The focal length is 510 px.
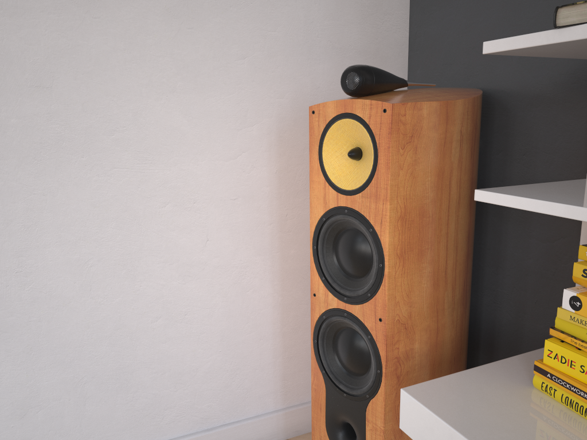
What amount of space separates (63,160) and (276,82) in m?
0.57

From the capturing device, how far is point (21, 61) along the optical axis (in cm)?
112

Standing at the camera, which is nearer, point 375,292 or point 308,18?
point 375,292

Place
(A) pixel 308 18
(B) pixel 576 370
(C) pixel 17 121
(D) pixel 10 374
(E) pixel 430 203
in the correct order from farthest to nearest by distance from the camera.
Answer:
(A) pixel 308 18 → (D) pixel 10 374 → (C) pixel 17 121 → (E) pixel 430 203 → (B) pixel 576 370

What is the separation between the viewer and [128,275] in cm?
130

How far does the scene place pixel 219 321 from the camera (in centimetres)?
143

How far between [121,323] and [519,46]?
3.59 feet

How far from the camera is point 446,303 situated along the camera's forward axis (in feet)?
3.75

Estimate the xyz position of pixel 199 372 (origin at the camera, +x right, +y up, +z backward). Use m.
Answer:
(-0.26, -0.43, -1.43)

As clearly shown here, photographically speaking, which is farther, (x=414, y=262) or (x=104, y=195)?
(x=104, y=195)

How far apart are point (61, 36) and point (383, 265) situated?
87 centimetres

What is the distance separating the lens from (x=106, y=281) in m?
1.28

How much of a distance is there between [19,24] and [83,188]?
38cm

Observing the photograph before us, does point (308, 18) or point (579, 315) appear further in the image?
point (308, 18)

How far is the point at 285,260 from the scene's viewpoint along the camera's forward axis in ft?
4.86

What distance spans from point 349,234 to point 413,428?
1.37 feet

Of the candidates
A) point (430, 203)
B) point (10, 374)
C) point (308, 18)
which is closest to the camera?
point (430, 203)

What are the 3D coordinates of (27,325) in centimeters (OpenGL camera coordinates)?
(-64, -25, -122)

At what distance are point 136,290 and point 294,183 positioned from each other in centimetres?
52

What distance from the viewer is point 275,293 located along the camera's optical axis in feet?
4.88

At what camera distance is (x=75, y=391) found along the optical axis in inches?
50.9

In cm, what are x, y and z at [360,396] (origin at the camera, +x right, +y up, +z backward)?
(15, -40, -114)

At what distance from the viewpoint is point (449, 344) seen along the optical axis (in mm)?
1179
